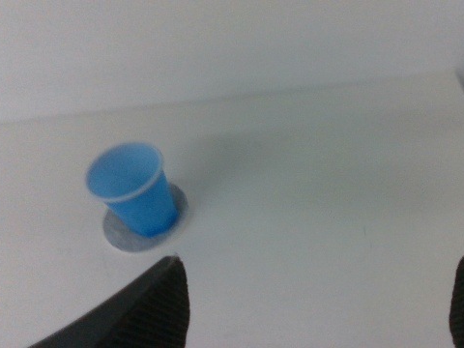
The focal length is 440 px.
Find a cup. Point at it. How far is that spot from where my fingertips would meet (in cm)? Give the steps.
Where the fingertips would meet: pixel (317, 294), depth ≈ 11.9 cm
Cup: pixel (126, 177), depth ≈ 41.6 cm
Ahead = object depth - fingertip depth = 41.6 - 11.9 = 29.7 cm
Right of the fingertips ≈ -16.3 cm
Down from the fingertips ≈ -3.1 cm
Distance = √(ahead² + right² + down²) = √(29.7² + (-16.3)² + (-3.1)²) = 34.0 cm
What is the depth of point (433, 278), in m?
0.381
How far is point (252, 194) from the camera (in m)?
0.468
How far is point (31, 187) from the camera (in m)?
0.520
